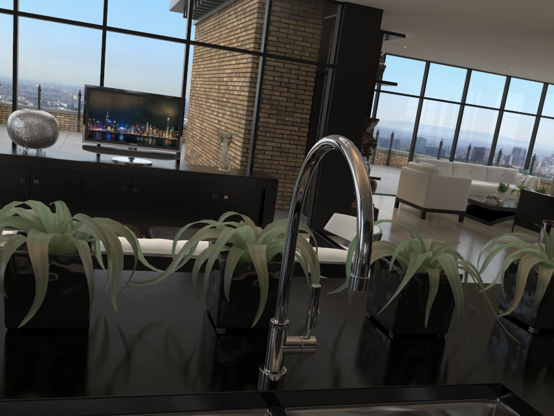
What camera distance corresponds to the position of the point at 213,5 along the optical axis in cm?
640

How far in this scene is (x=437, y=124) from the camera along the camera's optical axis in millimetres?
11926

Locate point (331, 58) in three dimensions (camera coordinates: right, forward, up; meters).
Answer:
(0.64, 6.89, 1.75)

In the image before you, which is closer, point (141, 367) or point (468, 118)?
point (141, 367)

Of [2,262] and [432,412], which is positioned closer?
[2,262]

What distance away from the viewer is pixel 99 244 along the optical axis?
48.0 inches

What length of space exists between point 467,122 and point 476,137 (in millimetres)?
419

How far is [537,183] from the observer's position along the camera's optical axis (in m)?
11.8

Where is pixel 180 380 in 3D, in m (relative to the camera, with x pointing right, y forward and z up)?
(-0.16, 0.91, -0.28)

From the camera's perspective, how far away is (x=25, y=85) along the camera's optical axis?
604 cm

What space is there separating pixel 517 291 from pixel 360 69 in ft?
19.4

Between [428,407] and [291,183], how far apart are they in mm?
6095

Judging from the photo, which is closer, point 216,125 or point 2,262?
point 2,262

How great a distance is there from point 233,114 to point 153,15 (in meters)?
1.31

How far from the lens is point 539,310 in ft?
4.41

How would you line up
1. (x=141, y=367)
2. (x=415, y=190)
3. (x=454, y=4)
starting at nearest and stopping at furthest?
(x=141, y=367) → (x=454, y=4) → (x=415, y=190)

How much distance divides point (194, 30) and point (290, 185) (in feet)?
6.79

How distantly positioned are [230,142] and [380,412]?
213 inches

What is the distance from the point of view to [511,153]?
496 inches

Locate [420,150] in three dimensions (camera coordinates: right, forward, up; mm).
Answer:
(2986, 11951, 1187)

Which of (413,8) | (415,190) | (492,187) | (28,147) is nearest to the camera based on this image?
(28,147)

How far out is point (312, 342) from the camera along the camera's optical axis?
0.94 metres

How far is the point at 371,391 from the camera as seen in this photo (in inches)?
37.9
